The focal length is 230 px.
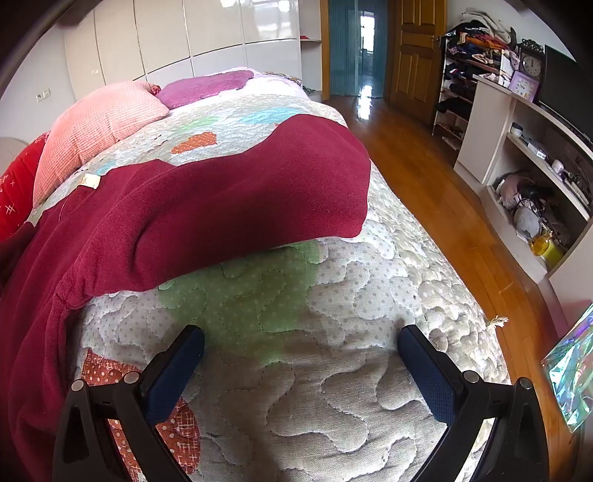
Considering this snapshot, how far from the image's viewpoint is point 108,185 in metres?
0.192

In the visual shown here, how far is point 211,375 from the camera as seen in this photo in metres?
0.087

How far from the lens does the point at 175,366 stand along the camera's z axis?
7.3 cm

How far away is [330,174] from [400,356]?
0.112 m

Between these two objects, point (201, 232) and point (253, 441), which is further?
point (201, 232)

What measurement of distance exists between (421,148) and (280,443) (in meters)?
1.872

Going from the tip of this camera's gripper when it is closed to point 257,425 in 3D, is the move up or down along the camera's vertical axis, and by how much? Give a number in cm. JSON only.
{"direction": "down", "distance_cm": 2.8}

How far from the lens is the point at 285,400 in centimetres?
8.0

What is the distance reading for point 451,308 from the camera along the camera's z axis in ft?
0.408

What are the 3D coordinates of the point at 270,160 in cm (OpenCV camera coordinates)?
(-1.9, -7.1, 14.7)

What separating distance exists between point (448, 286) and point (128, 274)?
0.689 feet

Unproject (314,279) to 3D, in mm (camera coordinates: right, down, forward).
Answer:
(8, 8, 116)

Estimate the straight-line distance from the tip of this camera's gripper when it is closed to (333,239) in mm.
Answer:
54

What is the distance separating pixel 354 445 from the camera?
0.066 metres

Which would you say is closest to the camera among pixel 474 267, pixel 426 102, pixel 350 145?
pixel 350 145

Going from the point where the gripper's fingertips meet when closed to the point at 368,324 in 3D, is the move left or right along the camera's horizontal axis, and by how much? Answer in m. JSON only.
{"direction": "right", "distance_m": 0.032}

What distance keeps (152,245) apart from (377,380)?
0.417 feet

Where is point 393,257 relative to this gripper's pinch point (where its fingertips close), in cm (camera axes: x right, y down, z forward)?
(5.8, -4.0, 0.3)

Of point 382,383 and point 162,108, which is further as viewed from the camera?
point 162,108

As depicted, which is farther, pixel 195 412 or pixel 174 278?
pixel 174 278

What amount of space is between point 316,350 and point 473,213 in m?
1.287

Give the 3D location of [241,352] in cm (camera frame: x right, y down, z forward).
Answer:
(-2.5, 3.9, 9.4)

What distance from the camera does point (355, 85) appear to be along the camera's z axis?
2179mm

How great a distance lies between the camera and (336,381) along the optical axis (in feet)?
0.276

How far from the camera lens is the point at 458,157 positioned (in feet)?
3.448

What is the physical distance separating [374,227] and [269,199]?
0.235ft

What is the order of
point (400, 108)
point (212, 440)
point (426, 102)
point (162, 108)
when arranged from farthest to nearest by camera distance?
point (400, 108) > point (426, 102) > point (162, 108) > point (212, 440)
